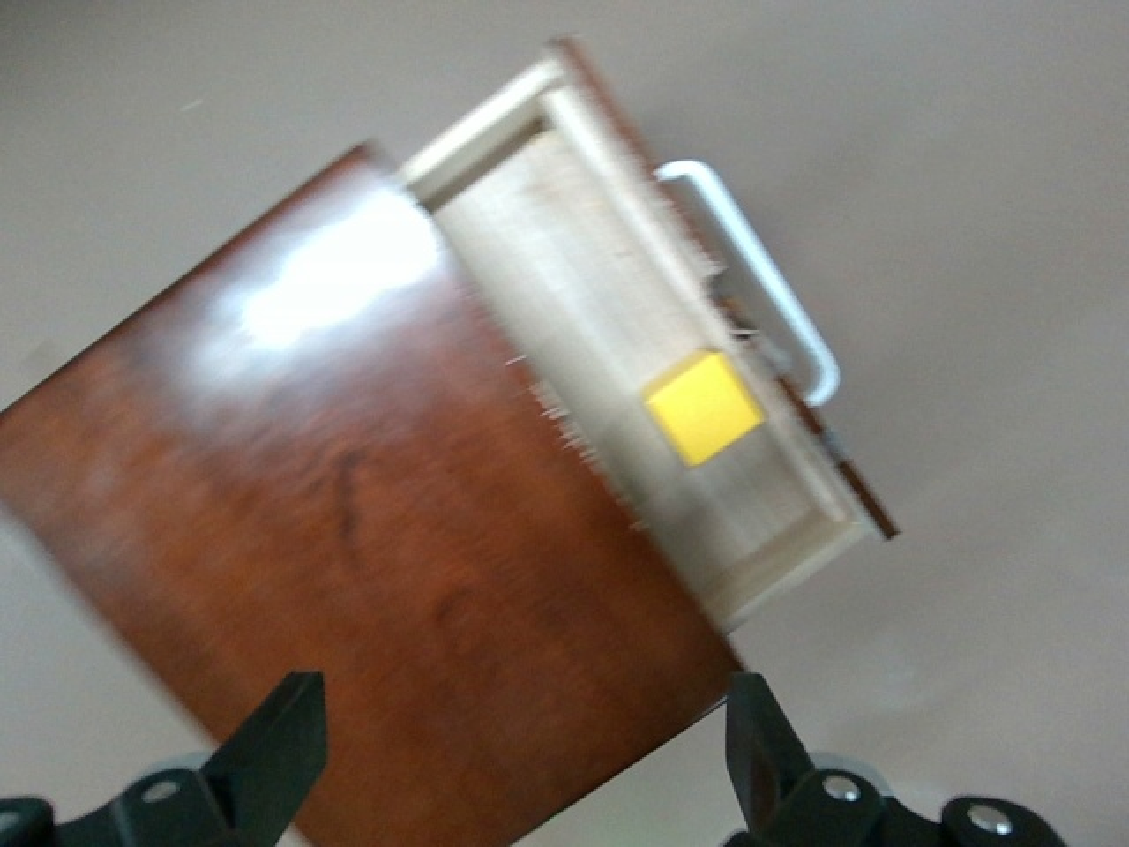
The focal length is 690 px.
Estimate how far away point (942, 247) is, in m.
0.541
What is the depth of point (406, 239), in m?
0.325
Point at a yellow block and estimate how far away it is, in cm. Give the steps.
Pixel: (702, 406)
Edge pixels: (675, 366), (728, 443)
Span in pixels = √((728 − 675)² + (443 − 366)²) = 93 px
Actual span ≈ 5.4 cm
Distance = focal length × actual span ÷ span in pixels = 690 × 5.4 ÷ 93 = 40.1 cm
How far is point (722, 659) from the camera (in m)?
0.371
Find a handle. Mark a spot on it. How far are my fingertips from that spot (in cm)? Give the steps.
Where the fingertips would meet: pixel (527, 689), depth ≈ 16.4 cm
Handle: pixel (715, 198), depth ≈ 43.4 cm
Ahead = object depth − fingertip depth = 43.4 − 16.4 = 27.0 cm
Right of the fingertips ≈ 10.3 cm
Down from the fingertips ≈ -21.0 cm
Distance = √(ahead² + right² + down²) = √(27.0² + 10.3² + (-21.0)²) = 35.7 cm
